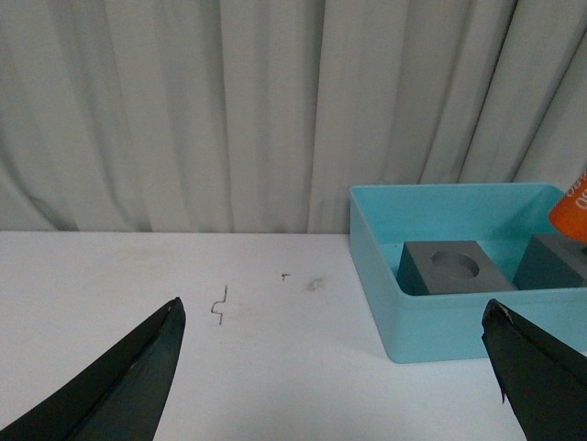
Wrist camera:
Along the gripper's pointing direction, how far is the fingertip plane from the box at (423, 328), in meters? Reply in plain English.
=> Along where the gripper points, the separation between its tips and the box at (423, 328) is 0.182 meters.
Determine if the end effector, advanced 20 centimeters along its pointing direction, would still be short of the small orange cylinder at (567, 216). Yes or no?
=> yes
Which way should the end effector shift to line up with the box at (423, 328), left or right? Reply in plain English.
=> Relative to my fingers, the box at (423, 328) is on my right.
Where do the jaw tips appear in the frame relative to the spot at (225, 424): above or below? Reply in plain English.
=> In the frame, the jaw tips are above the spot at (225, 424).
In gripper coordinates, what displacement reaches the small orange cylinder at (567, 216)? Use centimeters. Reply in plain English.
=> In the end effector's frame, the offset from the fingertips to the small orange cylinder at (567, 216) is 28.0 centimeters right, 11.2 centimeters down and 25.7 centimeters forward.
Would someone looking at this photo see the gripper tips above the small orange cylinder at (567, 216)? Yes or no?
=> No.
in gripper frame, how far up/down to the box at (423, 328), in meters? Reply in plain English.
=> For the arm to point straight at the box at (423, 328), its up/down shift in the end effector's frame is 0.196 meters down.
